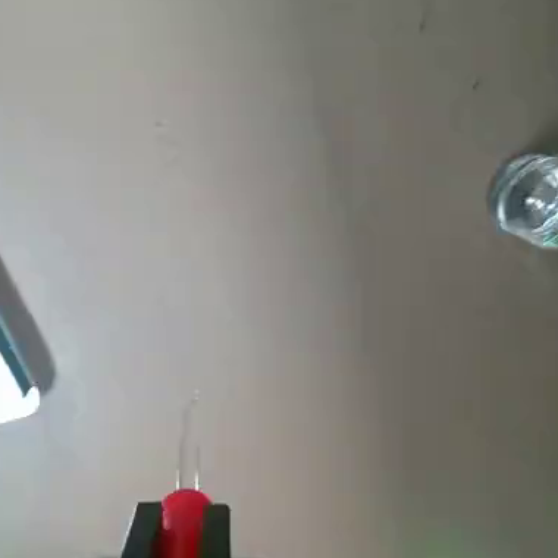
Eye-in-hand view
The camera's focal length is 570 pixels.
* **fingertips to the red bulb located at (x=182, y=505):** 0.5 in
